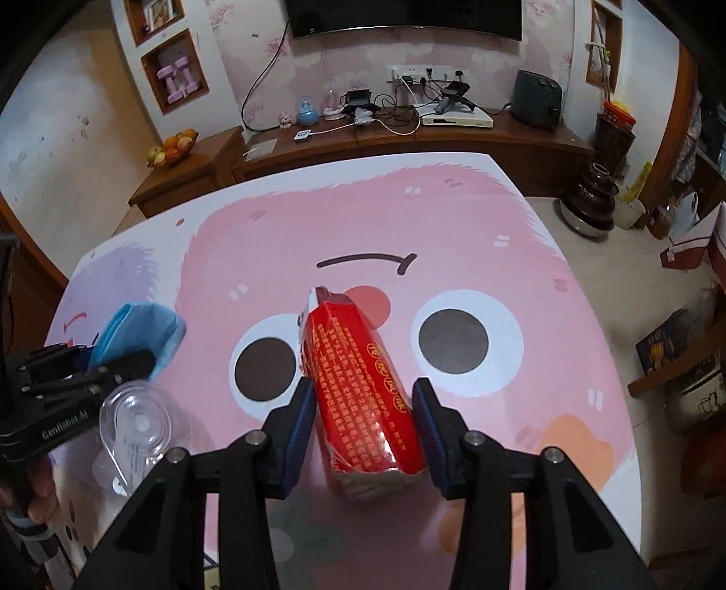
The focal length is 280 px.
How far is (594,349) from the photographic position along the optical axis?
13.5cm

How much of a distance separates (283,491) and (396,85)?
1.456m

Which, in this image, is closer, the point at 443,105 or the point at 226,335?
the point at 226,335

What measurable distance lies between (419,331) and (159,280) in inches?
9.27

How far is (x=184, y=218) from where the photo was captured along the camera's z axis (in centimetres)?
25.9

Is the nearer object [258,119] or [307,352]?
[307,352]

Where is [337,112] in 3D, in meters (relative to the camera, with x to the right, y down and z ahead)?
(-0.124, -0.918, 1.037)

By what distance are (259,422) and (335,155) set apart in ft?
3.441

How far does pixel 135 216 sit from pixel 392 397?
265.4 centimetres

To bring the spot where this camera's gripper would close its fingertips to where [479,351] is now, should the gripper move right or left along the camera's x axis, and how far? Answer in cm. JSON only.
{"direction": "right", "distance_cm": 6.4}

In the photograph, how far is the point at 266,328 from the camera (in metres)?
0.169

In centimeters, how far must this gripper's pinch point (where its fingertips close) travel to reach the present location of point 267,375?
6.2

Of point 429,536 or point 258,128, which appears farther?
point 258,128

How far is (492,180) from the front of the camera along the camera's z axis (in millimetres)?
233

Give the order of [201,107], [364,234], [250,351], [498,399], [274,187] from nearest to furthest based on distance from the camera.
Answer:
[498,399], [250,351], [364,234], [274,187], [201,107]

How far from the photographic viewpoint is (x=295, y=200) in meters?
0.239

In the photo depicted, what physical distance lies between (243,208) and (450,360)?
23.4cm

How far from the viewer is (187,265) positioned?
21.3 centimetres

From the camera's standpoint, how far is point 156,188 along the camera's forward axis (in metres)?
0.800

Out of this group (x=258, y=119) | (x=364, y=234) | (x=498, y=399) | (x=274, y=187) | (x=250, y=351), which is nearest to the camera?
(x=498, y=399)

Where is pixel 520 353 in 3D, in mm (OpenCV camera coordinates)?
(90, 24, 142)

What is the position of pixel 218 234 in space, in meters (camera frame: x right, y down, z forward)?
(-0.138, -0.072, 0.229)

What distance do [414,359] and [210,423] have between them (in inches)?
4.98

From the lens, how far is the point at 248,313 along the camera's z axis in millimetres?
176

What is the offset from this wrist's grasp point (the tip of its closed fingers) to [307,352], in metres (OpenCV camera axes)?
(-0.029, -0.016, 0.003)

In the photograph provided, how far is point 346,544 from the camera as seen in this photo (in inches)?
3.89

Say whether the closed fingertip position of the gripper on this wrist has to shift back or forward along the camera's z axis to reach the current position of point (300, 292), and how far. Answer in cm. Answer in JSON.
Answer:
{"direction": "forward", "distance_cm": 5.1}
